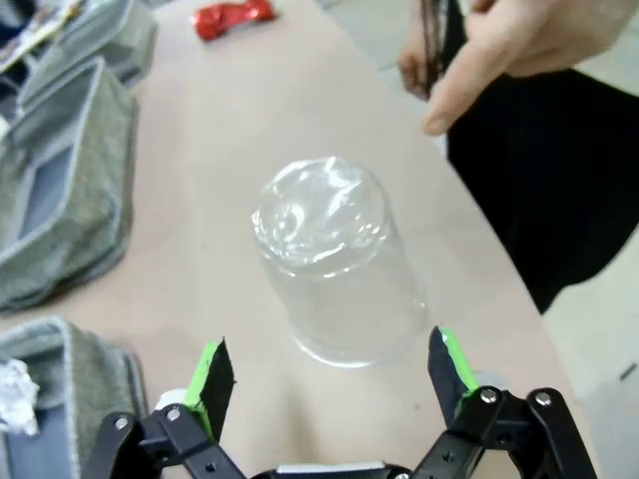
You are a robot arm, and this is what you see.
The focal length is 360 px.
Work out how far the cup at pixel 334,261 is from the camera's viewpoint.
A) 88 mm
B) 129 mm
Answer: B) 129 mm
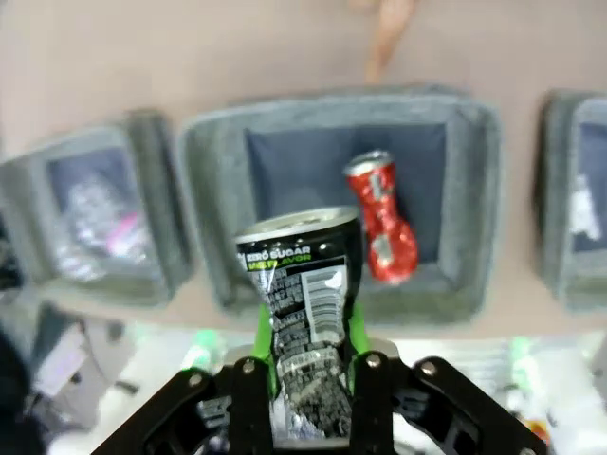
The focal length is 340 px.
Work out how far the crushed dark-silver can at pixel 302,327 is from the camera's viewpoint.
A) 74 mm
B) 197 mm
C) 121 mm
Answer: C) 121 mm
